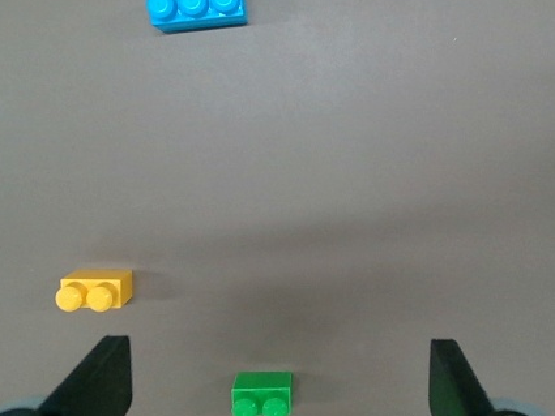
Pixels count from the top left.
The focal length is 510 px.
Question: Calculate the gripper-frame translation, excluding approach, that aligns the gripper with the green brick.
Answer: Left 1.8 inches, down 8.7 inches.

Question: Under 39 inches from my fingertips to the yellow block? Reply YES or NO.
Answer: YES.

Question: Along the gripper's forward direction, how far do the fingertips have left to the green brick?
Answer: 13.8 inches.

